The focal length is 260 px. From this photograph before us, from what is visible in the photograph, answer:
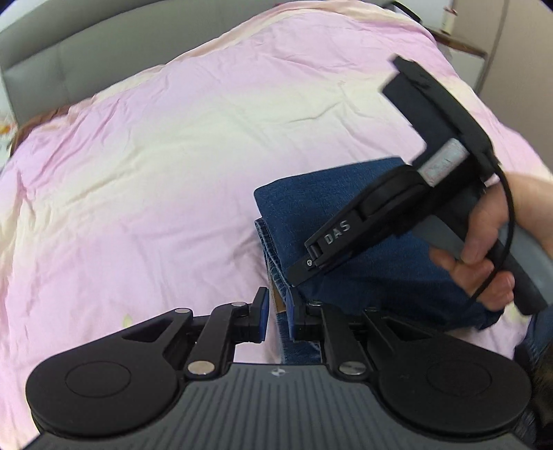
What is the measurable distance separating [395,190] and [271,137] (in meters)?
0.36

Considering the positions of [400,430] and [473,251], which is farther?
[473,251]

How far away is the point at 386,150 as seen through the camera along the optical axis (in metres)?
0.45

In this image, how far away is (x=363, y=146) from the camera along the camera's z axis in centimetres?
45.5

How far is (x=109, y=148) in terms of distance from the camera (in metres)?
0.44

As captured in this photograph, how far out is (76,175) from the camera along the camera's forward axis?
1.346 ft

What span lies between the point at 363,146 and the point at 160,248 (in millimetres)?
398

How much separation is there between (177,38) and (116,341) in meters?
1.04

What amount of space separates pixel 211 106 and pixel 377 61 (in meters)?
0.56

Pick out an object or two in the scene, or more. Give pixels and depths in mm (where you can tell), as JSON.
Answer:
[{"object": "pants", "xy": [381, 261]}, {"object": "bed", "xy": [156, 166], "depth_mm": 413}]

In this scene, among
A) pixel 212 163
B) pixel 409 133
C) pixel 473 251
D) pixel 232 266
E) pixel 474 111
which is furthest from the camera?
pixel 474 111

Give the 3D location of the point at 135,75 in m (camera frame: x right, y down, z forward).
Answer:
(-0.520, -0.571, 0.703)

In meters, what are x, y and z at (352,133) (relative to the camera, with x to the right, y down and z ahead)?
(0.149, -0.197, 0.475)

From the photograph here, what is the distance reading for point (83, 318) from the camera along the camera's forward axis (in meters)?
0.26

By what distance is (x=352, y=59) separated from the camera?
0.64 m

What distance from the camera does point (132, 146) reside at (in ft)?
1.44

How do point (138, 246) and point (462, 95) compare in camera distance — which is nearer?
point (138, 246)

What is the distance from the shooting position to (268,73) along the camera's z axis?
23.72 inches
